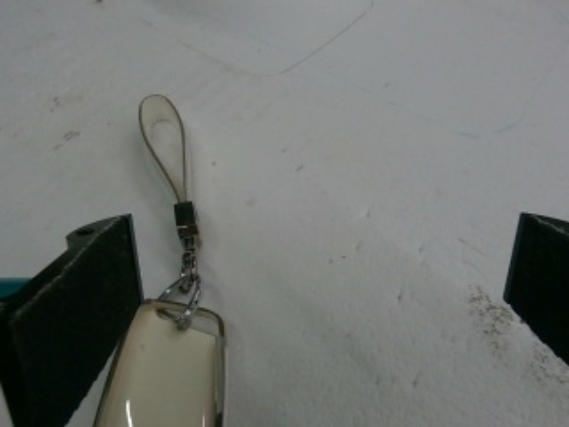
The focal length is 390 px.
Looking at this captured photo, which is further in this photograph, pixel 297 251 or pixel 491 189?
pixel 491 189

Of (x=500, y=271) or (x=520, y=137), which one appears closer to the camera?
(x=500, y=271)

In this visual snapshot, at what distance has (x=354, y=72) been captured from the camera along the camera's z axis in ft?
0.803

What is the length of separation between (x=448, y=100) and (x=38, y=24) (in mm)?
283

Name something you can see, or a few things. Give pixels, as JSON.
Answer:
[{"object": "fob", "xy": [166, 374]}, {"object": "chain", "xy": [187, 262]}]

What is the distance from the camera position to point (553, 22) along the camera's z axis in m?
0.283

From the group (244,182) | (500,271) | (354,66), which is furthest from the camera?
(354,66)

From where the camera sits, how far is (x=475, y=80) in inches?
9.54

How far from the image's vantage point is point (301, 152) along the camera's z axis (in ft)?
0.672

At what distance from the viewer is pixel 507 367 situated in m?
0.145

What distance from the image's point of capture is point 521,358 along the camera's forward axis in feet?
0.483

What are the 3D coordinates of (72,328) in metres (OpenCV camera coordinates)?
(-0.037, 0.020, 0.067)

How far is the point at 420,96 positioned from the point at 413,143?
40 millimetres

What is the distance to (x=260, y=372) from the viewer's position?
0.467 ft

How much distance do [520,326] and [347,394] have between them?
0.076 metres

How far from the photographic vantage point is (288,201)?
0.612 feet

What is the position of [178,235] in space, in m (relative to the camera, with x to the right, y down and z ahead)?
(-0.044, 0.009, 0.161)
